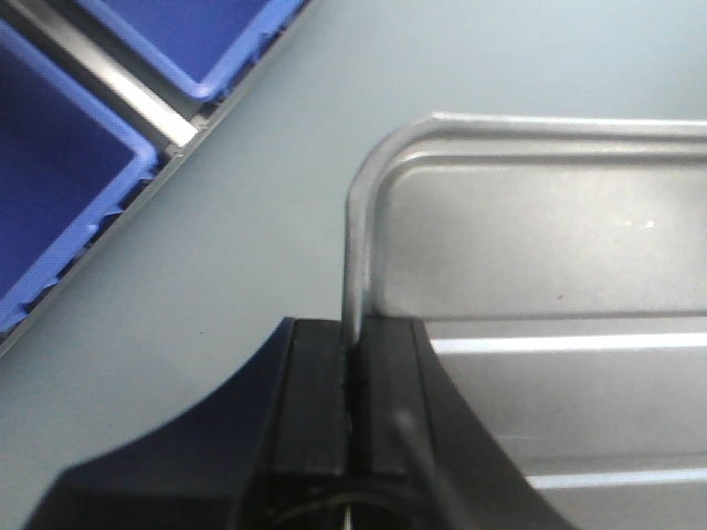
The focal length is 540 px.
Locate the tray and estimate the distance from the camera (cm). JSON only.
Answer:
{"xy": [552, 244], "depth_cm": 13.8}

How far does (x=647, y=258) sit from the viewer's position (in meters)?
0.141

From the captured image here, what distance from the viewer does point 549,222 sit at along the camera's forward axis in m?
0.136

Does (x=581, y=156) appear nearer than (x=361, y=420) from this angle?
No

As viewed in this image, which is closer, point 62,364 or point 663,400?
point 663,400

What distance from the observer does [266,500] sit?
7.0 cm

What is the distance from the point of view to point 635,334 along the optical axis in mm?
145

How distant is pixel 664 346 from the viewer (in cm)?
14.5

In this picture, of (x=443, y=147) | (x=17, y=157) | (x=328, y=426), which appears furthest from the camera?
(x=17, y=157)

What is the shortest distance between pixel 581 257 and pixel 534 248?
0.013 m

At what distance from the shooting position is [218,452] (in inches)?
2.58

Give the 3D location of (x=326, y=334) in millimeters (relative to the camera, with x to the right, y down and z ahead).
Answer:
(-3, 18, 106)

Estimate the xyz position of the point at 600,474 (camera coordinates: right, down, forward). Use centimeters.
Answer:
(7.2, 6.5, 15.3)

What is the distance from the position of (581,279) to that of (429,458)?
88 mm

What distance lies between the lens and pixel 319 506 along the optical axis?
7.3 centimetres

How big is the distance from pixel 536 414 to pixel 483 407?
0.056 feet

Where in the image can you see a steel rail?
[123, 83]

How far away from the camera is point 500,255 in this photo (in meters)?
0.136

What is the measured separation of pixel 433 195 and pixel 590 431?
0.263 feet
